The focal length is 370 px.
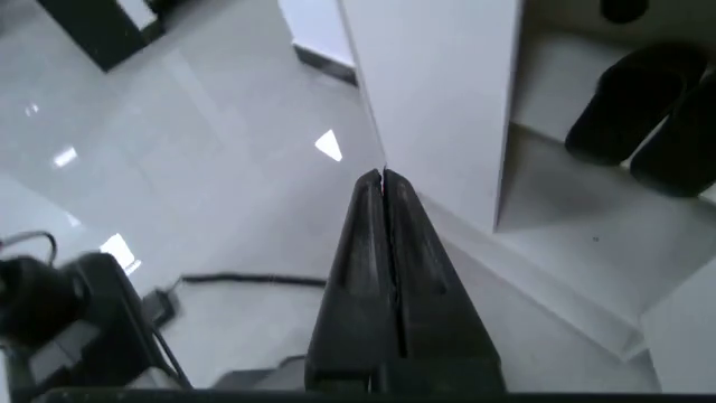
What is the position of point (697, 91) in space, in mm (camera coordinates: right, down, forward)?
(438, -139, 463)

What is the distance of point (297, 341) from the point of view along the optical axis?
3.037 ft

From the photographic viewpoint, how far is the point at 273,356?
3.008 feet

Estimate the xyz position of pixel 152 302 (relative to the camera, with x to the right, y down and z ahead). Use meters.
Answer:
(-0.592, 0.300, 1.055)

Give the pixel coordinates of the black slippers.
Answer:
[649, 113]

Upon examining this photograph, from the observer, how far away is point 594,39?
1.933ft

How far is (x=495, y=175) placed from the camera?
608 mm

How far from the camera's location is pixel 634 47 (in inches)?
21.88

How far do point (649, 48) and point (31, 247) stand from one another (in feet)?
5.988

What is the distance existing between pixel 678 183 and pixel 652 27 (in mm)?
251

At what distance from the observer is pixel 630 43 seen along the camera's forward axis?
1.828 feet

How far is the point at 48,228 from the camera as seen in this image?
1346 mm

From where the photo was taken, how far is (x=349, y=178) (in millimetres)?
1089
